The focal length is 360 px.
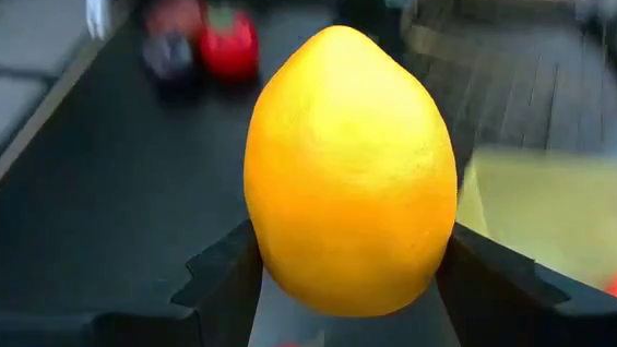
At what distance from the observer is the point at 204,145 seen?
38.2 cm

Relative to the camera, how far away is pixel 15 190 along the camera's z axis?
0.346 m

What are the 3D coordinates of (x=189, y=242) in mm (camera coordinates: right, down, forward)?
(-104, 61, 315)

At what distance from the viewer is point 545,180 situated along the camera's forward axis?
29.9 centimetres

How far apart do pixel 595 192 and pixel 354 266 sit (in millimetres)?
330

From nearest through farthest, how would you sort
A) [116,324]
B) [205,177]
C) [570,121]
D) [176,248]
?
[116,324], [176,248], [205,177], [570,121]

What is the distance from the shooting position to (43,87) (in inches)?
17.02

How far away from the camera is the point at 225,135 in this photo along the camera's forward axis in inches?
15.38

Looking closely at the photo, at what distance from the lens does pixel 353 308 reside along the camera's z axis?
87mm

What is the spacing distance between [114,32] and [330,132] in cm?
54.4

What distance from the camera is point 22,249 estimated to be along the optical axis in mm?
310

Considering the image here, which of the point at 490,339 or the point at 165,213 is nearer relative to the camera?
the point at 490,339

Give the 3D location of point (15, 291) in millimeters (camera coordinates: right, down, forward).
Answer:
(-233, 94, 289)

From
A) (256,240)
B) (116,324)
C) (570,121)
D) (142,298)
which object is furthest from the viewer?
(570,121)

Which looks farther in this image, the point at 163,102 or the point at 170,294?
the point at 163,102

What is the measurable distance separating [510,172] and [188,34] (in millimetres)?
368

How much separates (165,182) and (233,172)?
66 mm

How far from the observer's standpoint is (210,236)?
12.56 inches

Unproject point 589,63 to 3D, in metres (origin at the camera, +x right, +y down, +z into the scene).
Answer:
(0.393, -0.154, 0.476)

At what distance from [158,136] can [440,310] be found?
325 millimetres

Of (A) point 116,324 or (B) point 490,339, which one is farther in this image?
(B) point 490,339

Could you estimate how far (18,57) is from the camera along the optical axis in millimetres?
1789
